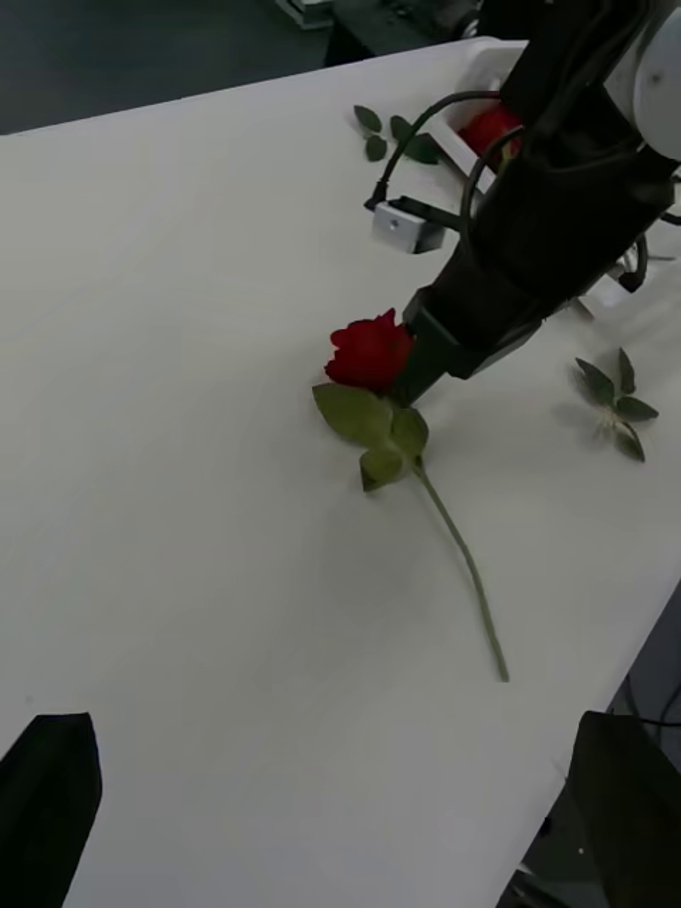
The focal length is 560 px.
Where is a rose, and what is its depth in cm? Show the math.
Location: (372, 351)
Endpoints: (361, 387), (376, 316)
Size in pixels = sqrt((376 - 361)**2 + (387 - 316)**2) = 73 px
Physical size ~ 5.7 cm
Distance from the camera = focal length * physical size / size in pixels = 560 * 5.7 / 73 = 43.7 cm
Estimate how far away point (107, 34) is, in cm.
190.1
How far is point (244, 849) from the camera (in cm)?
31.7
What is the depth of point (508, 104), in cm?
28.9
